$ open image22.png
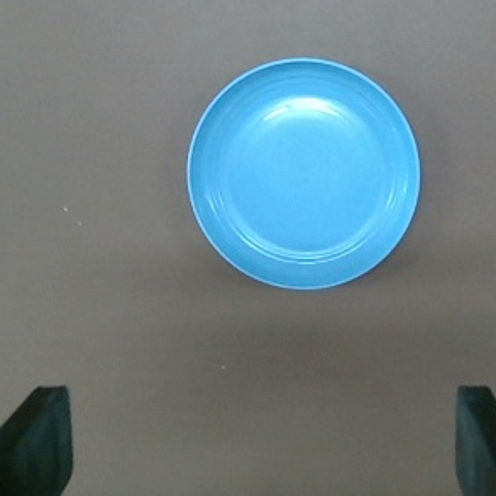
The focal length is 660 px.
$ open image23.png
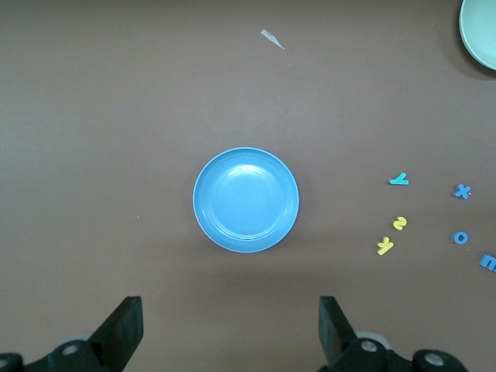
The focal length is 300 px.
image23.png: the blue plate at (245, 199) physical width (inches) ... 7.8
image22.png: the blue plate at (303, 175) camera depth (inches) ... 22.5
